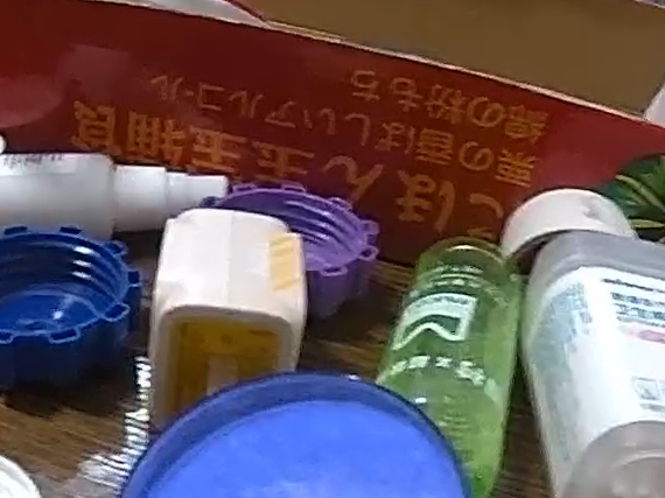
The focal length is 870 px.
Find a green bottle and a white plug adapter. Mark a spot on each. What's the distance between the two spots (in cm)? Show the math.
Green bottle: at (454, 351), depth ~ 19.6 cm
White plug adapter: at (222, 309), depth ~ 18.0 cm
Gap in the image plane ~ 5.1 cm
Depth gap = 19.6 - 18.0 = 1.6 cm
Total distance = sqrt(gap in the image plane**2 + depth gap**2) = sqrt(5.1**2 + 1.6**2) = 5.3 cm
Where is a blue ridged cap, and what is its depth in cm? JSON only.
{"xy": [35, 303], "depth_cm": 22.4}
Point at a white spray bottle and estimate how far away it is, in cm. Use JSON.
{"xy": [39, 194], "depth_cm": 24.1}
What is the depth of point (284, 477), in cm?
13.9
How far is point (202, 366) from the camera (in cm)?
18.7
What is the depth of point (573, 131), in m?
0.24
